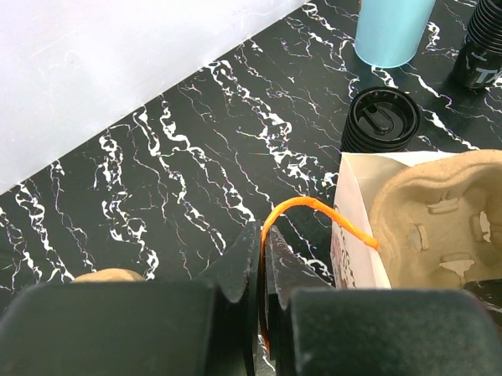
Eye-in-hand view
<question>Along the gripper's pointing axis, does a displacement of 30 inches bring the fingertips beyond the plane level with the light blue cup?</question>
<answer>Yes.</answer>
<question>Which direction on screen, down or up, brings the black lid to the light blue cup?</question>
<answer>up</answer>
<question>From the camera's view, does the black lid sit left or right of the gripper?</question>
<answer>right</answer>
<question>In this photo, is the gripper on the left or the right side of the light blue cup?</question>
<answer>left</answer>
